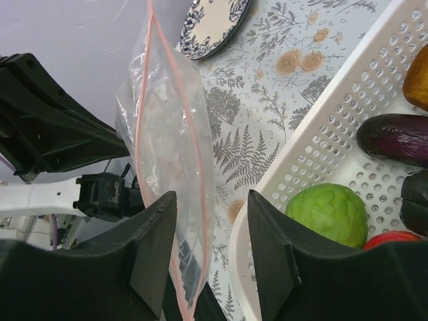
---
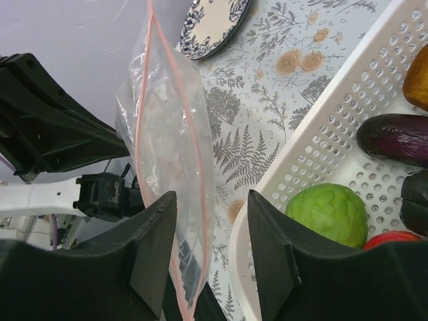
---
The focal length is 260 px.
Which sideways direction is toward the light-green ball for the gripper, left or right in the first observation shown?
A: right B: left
A
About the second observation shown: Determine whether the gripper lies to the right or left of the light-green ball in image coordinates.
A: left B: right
A
